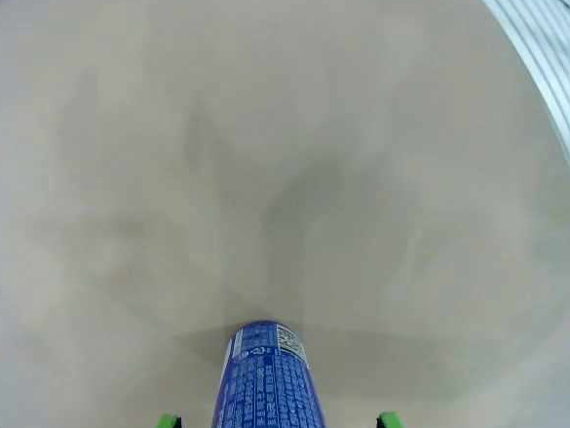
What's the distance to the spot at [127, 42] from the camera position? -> 16.5 cm
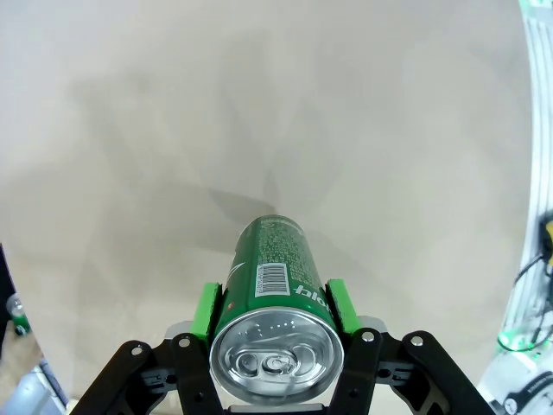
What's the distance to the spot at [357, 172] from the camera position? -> 25.1 cm
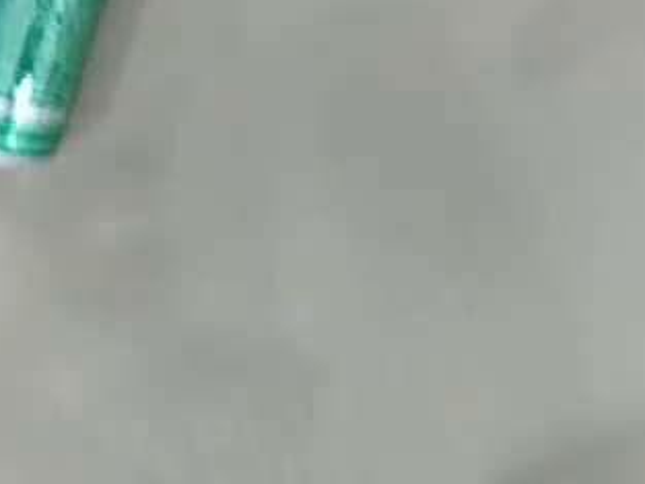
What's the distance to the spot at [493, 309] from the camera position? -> 30.7 cm
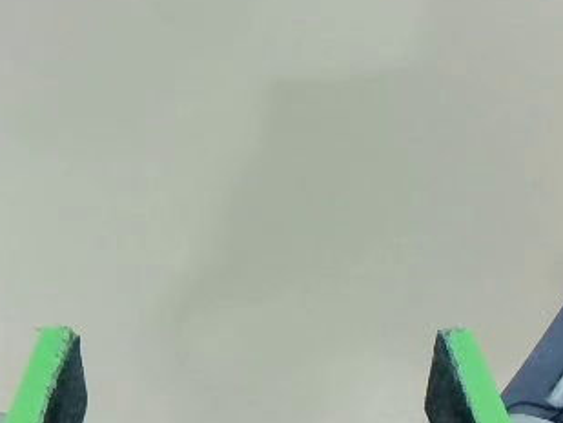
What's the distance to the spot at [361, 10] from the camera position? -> 31.4 cm
